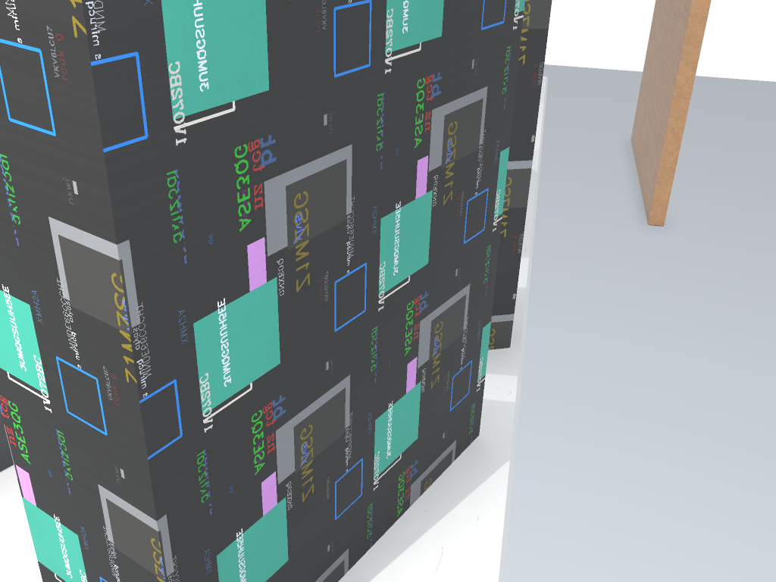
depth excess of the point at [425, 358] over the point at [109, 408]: 10.6 centimetres
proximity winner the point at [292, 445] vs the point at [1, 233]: the point at [1, 233]
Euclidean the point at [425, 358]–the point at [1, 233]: 15.3 centimetres
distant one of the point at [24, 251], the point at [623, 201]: the point at [623, 201]
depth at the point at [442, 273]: 28.9 centimetres
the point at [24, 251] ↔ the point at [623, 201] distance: 290.6 centimetres
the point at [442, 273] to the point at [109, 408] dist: 13.2 centimetres
